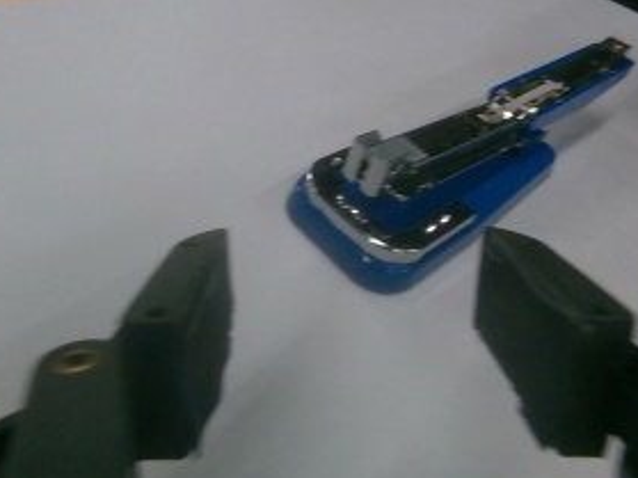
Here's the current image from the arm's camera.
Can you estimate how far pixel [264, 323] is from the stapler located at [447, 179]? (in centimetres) 8.5
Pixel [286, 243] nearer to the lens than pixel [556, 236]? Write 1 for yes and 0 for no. 1
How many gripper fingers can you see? There are two gripper fingers in view.
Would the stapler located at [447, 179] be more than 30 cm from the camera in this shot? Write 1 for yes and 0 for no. 0
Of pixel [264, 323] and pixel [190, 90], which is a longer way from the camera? pixel [190, 90]
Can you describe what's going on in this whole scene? A blue stapler with metal parts lies opened out on a plain, pale surface. Two dark gripper fingers, slightly blurry, reach in from the bottom corners of the view, and nothing is held between them.
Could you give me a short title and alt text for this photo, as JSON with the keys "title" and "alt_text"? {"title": "Open Blue Stapler", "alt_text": "An open blue stapler lies on a plain pale surface, with two dark gripper fingers in the foreground."}
